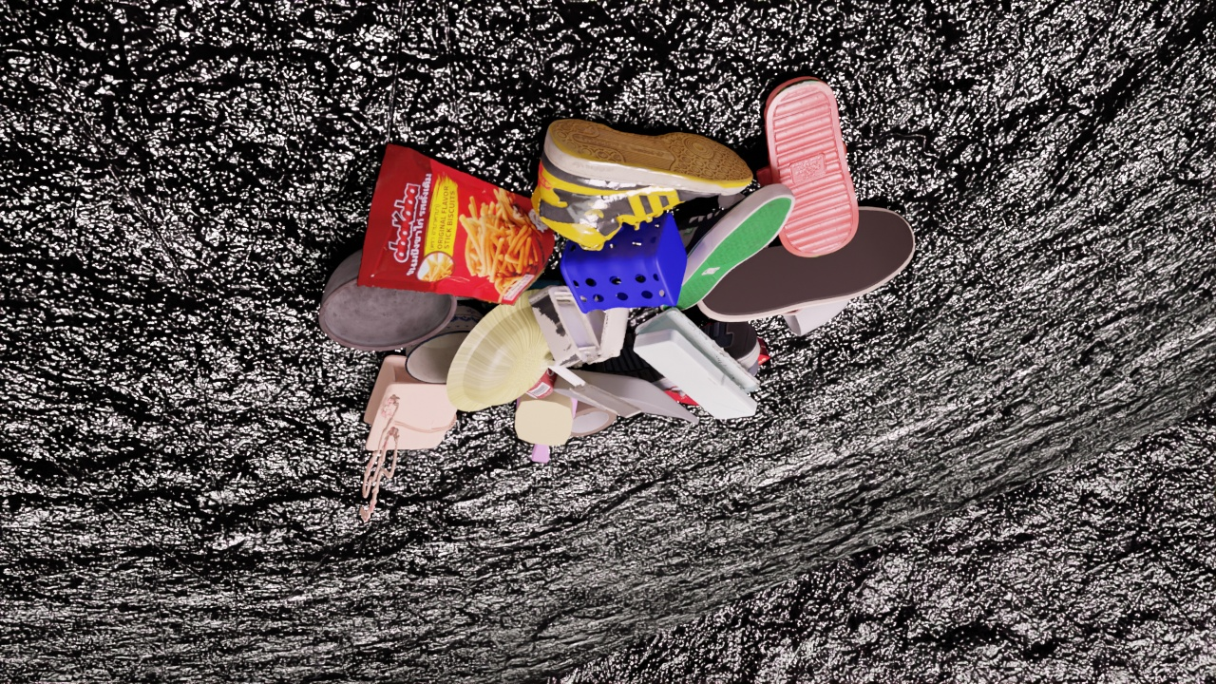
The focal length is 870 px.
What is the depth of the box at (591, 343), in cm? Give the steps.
Opposite edges: (530, 296), (638, 412)
Actual span across the line of sight ≈ 19.1 cm
Apparent span = √((638 - 530)² + (412 - 296)²) = 158 px
Depth = focal length × actual span / apparent span = 870 × 19.1 / 158 = 105.2 cm
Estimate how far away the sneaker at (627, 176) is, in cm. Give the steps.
Opposite edges: (540, 155), (752, 181)
Actual span across the line of sight ≈ 22.4 cm
Apparent span = √((752 - 540)² + (181 - 155)²) = 214 px
Depth = focal length × actual span / apparent span = 870 × 22.4 / 214 = 91.1 cm
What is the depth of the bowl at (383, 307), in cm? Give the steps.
Opposite edges: (328, 280), (436, 334)
Actual span across the line of sight ≈ 13.2 cm
Apparent span = √((436 - 328)² + (334 - 280)²) = 121 px
Depth = focal length × actual span / apparent span = 870 × 13.2 / 121 = 94.9 cm
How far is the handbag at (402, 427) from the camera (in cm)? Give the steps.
Opposite edges: (446, 390), (360, 516)
Actual span across the line of sight ≈ 20.0 cm
Apparent span = √((446 - 360)² + (516 - 390)²) = 153 px
Depth = focal length × actual span / apparent span = 870 × 20.0 / 153 = 113.7 cm
